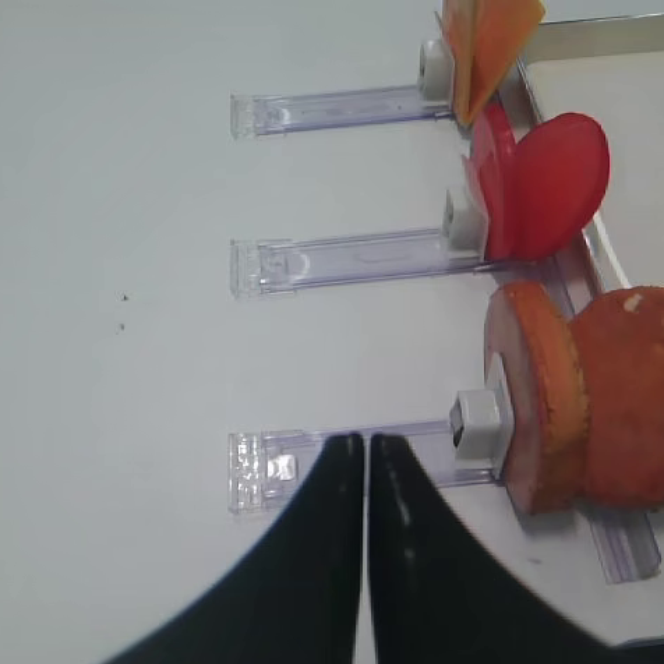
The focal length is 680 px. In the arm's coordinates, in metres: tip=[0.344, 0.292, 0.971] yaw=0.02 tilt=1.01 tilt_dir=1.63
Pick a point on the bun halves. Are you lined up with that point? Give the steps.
Bun halves: at (638, 396)
Spot straight below the gripper: (397, 660)
Offset right in the picture ≈ 0.105 m
Offset up in the picture ≈ 0.087 m
Picture right, in the arm's axes = (cos(yaw), sin(yaw)) = (cos(0.02), sin(0.02)) = (1.000, 0.020)
Picture up, in the arm's axes = (-sin(yaw), cos(yaw)) = (-0.020, 1.000)
Move = offset right × picture right + offset up × picture up = 0.105 × (1.000, 0.020) + 0.087 × (-0.020, 1.000) = (0.103, 0.089) m
New position = tip + move = (0.344, 0.292) + (0.103, 0.089) = (0.447, 0.381) m
Distance to move = √(0.103² + 0.089²) = 0.136 m
Lined up (within 0.02 m)? 0.136 ≥ 0.02, so no
